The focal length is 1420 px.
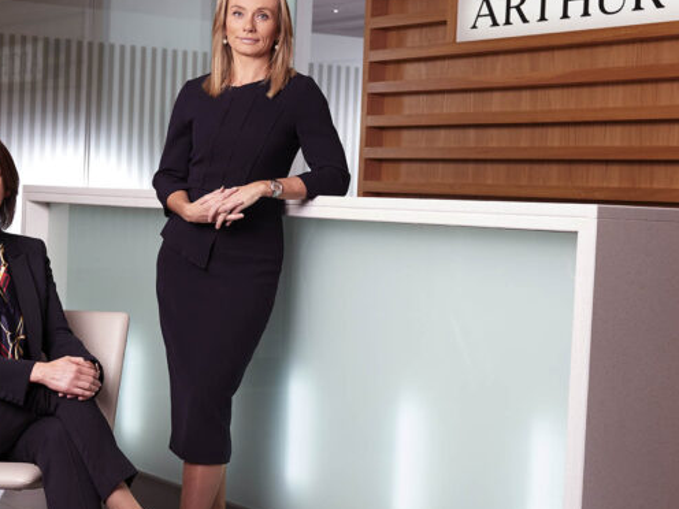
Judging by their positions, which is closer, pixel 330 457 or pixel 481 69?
pixel 330 457

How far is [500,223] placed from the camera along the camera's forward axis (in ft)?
11.1

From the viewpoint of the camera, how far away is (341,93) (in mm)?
10575

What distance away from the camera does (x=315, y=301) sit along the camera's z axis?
164 inches

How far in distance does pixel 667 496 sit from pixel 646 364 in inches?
12.7

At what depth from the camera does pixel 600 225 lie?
123 inches

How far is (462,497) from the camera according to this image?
3.61 meters

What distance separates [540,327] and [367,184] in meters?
2.87

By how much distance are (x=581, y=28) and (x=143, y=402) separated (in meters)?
2.06

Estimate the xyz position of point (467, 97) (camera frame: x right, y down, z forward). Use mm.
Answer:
(515, -631, 5761)

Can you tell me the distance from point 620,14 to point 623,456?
2.22m

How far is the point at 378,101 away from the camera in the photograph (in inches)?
246

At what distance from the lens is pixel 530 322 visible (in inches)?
134

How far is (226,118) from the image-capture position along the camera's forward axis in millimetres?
4041

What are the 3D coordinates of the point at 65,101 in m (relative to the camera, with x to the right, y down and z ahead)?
(-1.64, -0.91, 8.45)

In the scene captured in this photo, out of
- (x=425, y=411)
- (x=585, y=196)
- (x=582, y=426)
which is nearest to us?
(x=582, y=426)

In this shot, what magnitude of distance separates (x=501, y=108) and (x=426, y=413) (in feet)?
6.94

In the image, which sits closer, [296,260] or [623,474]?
[623,474]

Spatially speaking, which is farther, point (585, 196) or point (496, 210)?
point (585, 196)

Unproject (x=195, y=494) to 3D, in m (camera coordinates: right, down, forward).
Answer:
(-0.41, 0.69, 4.05)

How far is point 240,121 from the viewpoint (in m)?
4.03

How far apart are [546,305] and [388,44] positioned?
10.1 feet

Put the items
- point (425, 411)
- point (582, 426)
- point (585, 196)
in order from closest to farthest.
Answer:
point (582, 426) < point (425, 411) < point (585, 196)
